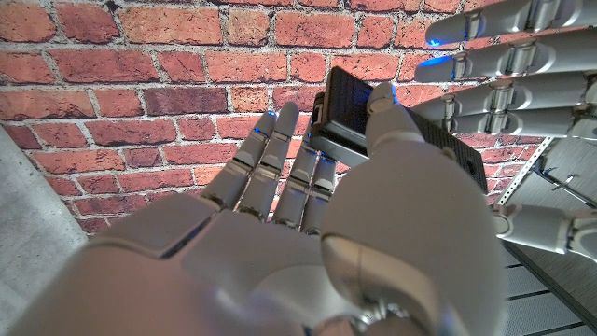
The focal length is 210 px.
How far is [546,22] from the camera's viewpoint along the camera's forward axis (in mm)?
116

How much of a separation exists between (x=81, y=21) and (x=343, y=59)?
1.746ft

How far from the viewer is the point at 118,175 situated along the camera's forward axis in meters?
0.576

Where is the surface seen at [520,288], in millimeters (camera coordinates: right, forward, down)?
(1727, 1639, 830)

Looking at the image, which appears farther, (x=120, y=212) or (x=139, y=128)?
(x=120, y=212)

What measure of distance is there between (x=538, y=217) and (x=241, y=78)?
0.522 metres

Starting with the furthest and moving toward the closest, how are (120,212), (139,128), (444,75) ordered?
(120,212)
(139,128)
(444,75)

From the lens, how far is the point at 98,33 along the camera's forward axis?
408 millimetres

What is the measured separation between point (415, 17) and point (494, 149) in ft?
1.850

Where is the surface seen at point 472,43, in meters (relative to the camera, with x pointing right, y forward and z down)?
(0.434, 0.529, -0.310)

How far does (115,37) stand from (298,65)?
374 mm

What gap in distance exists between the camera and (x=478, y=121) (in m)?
0.153

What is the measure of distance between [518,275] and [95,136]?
8.895 feet

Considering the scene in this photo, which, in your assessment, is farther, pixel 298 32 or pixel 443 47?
pixel 443 47

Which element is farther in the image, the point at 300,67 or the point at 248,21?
the point at 300,67

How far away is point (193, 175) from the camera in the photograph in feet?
1.999

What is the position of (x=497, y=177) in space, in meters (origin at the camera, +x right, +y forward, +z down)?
(0.785, 0.834, 0.010)

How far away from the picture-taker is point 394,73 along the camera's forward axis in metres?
0.540

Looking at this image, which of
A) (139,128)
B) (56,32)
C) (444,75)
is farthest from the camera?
(139,128)

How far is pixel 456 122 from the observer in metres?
0.159

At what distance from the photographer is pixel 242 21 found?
0.435m

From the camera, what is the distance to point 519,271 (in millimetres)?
1727

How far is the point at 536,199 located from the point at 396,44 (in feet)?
6.647
